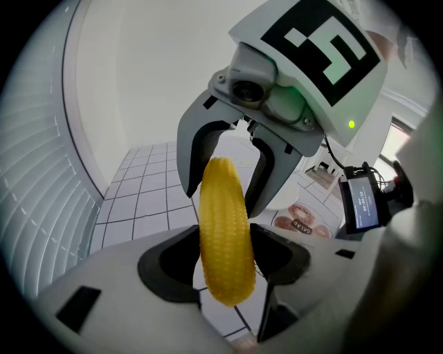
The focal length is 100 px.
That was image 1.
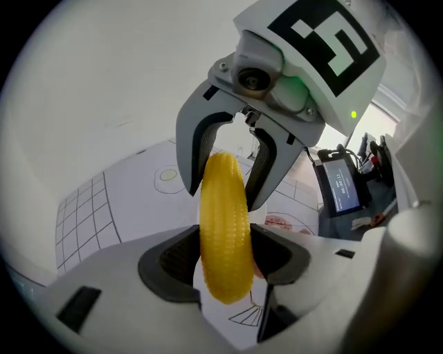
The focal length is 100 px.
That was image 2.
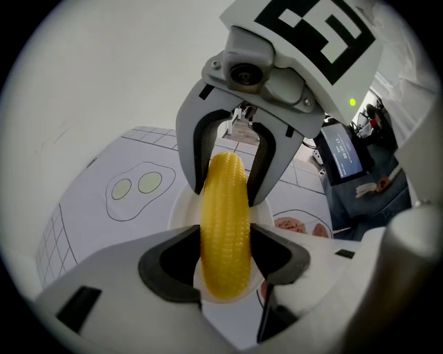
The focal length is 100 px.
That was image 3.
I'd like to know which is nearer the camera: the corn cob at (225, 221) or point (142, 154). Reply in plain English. The nearer one is the corn cob at (225, 221).
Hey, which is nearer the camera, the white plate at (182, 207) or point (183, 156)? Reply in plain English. The closer one is point (183, 156).
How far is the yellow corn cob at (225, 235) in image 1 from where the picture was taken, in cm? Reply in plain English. Maybe 5.8 centimeters.
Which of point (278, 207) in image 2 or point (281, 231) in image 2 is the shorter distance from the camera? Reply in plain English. Point (281, 231) in image 2 is nearer.
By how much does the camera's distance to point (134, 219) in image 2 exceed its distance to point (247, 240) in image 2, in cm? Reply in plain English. 7.9 centimeters more distance.
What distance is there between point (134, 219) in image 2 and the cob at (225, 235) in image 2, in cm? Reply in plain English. I get 18.9 centimeters.
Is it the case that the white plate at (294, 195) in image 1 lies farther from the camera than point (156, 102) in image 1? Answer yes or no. no
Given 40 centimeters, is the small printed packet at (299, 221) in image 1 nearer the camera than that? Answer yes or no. yes
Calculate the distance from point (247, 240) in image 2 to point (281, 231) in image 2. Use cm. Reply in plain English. Close to 2.7 centimeters.
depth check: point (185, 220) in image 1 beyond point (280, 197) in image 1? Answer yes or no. no
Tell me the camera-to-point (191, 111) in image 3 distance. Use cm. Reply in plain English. Somewhere near 7.9 centimeters.
